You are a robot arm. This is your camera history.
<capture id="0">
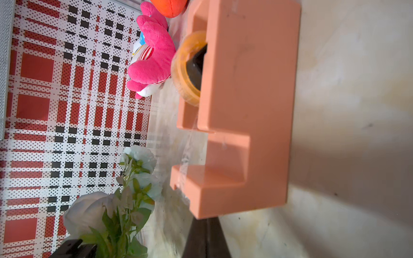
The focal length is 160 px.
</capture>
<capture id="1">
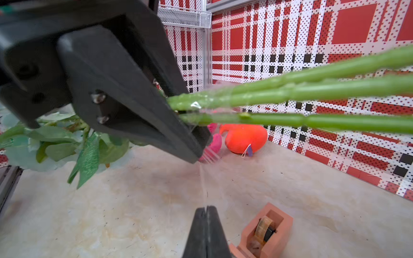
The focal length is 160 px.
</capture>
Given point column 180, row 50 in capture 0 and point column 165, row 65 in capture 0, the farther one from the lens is point column 165, row 65 in capture 0.
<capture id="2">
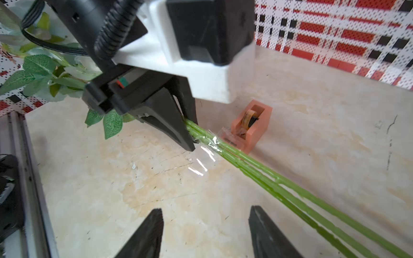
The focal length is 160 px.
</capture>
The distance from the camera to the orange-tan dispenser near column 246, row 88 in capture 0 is 7.9 cm.
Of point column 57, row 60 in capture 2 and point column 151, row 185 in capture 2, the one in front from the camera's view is point column 57, row 60 in capture 2.
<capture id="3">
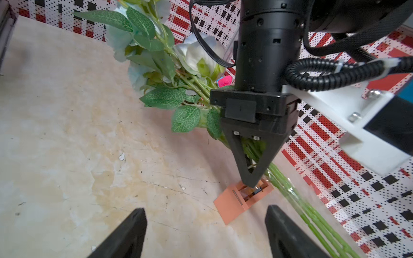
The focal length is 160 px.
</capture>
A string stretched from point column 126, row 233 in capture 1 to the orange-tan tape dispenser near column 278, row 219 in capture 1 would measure 27.2 cm.
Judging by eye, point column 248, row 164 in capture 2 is 14.3 cm from the camera.
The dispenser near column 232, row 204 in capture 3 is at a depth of 27.7 cm.
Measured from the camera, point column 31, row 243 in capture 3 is 16.2 cm away.
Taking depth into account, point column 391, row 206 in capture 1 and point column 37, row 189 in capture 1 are 82.1 cm apart.
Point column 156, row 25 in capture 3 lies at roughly 18.7 cm from the camera.
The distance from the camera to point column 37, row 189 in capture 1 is 39.8 cm.
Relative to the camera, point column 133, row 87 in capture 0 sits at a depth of 36.3 cm.
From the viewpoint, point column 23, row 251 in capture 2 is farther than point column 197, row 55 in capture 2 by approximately 17.5 cm.
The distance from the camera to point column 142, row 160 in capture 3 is 29.1 cm.
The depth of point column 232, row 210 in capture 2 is 26.3 cm.
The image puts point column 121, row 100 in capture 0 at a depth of 62.1 cm.
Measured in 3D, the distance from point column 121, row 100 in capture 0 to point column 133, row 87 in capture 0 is 30.7 cm.
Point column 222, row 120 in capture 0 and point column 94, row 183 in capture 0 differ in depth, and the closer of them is point column 222, row 120 in capture 0.
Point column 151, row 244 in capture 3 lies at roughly 21.4 cm from the camera.
